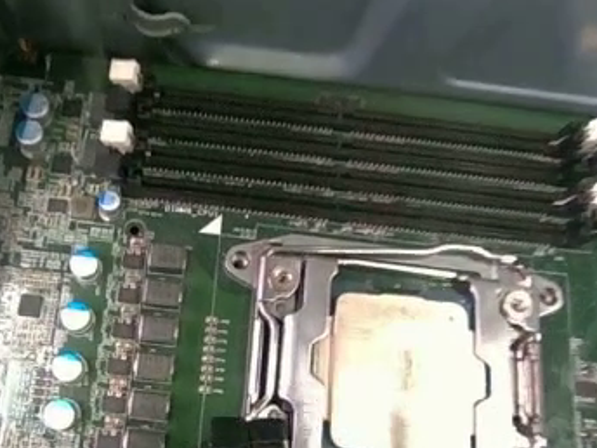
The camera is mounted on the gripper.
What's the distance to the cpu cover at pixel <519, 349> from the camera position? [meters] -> Around 0.209m
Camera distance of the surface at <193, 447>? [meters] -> Around 0.189m
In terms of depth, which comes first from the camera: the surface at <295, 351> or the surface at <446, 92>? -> The surface at <295, 351>
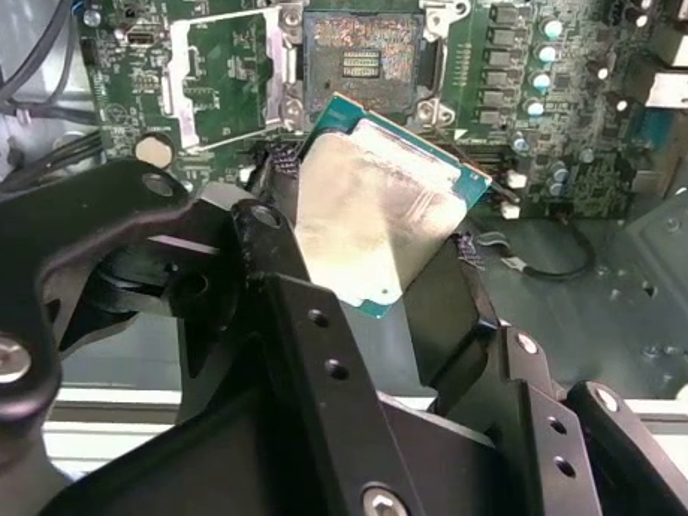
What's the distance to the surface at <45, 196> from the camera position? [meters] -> Around 0.085m
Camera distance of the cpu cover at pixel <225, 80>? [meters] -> Around 0.307m
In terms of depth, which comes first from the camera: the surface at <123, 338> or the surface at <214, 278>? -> The surface at <214, 278>
